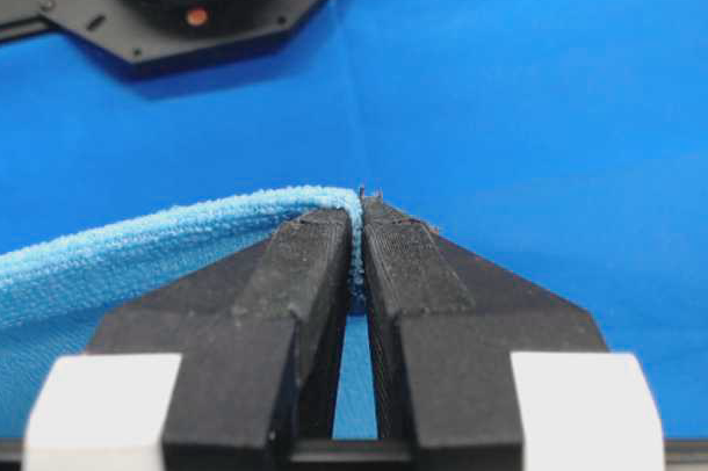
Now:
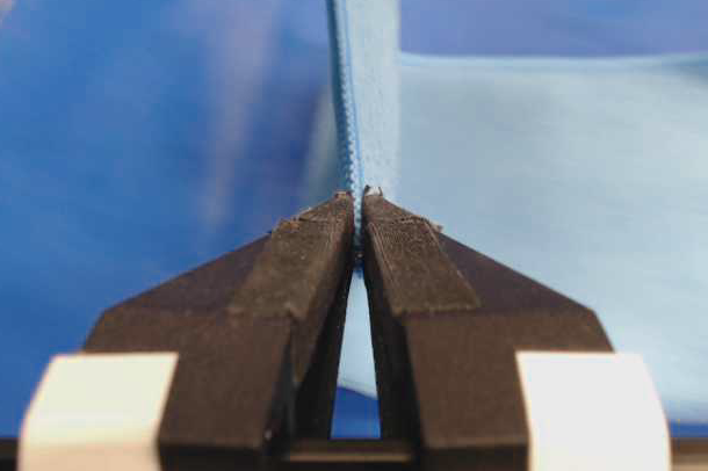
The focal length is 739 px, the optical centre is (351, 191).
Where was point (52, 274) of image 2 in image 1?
out of view
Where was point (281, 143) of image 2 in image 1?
out of view
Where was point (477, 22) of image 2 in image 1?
out of view
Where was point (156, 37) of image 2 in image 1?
out of view
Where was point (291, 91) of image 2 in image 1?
out of view
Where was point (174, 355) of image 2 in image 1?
on the gripper
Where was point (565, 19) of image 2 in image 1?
out of view
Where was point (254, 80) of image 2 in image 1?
out of view
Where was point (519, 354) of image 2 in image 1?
on the gripper
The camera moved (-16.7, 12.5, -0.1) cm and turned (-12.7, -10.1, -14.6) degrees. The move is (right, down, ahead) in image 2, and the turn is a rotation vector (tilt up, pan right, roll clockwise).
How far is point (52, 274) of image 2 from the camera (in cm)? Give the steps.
In image 1: out of view, so can't triangulate
Depth by eye ≈ 27.4 cm
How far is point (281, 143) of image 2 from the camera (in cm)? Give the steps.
In image 1: out of view, so can't triangulate
Depth by eye ≈ 27.4 cm
